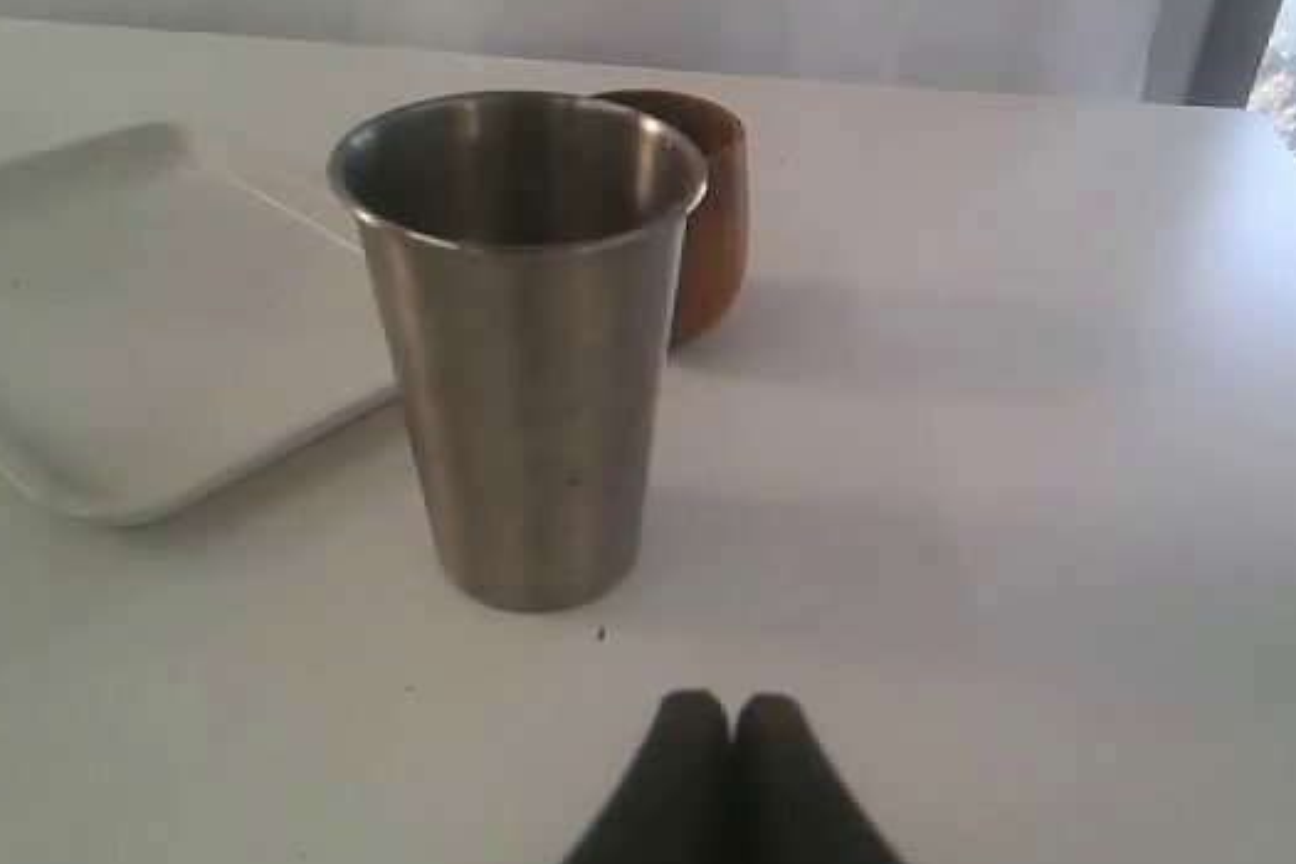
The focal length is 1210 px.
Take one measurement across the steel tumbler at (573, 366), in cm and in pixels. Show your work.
Real span ≈ 13.6 cm
Opposite edges: (495, 92), (631, 566)
Span in the image = √((631 − 495)² + (566 − 92)²) = 493 px
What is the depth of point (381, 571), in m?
0.358
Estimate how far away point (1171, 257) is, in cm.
55.2
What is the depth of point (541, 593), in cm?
34.1
